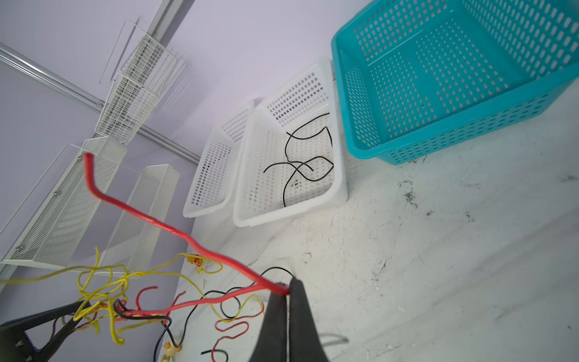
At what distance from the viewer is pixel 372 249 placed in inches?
12.98

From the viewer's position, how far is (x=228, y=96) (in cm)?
67.3

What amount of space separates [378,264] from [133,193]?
77.3cm

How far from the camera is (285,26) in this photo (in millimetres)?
500

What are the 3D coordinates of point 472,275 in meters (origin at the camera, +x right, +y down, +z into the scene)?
(0.224, 0.113, 0.244)

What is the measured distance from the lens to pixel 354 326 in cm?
30.2

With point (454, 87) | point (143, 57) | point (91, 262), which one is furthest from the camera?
point (91, 262)

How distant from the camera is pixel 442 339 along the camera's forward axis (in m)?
0.24

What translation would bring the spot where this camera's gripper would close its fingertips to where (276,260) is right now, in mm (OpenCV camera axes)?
(-21, 128, 360)

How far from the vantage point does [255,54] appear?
55.8 cm

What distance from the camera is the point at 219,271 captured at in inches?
22.57

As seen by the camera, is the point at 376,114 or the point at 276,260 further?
the point at 276,260

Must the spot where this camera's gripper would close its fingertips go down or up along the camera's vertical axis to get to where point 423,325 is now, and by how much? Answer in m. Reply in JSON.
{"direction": "down", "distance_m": 0.126}

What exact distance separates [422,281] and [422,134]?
183mm

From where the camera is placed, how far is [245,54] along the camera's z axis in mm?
559

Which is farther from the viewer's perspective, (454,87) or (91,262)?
(91,262)

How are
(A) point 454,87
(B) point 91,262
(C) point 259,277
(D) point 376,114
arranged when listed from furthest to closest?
(B) point 91,262 > (D) point 376,114 > (A) point 454,87 > (C) point 259,277

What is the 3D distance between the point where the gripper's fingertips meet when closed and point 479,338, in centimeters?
27.3

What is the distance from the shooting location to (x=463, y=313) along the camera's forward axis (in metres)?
0.24

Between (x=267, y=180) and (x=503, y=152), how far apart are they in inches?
17.00

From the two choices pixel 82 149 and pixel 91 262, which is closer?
pixel 91 262

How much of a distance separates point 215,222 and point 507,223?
689 mm

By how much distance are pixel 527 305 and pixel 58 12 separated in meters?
0.99

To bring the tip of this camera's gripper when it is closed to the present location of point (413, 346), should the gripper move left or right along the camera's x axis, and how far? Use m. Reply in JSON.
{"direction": "right", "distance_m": 0.160}

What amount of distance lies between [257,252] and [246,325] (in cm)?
14.0

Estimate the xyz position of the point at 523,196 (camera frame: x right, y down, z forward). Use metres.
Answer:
(0.285, 0.024, 0.243)

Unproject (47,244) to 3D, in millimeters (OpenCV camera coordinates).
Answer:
(-519, 142, 441)
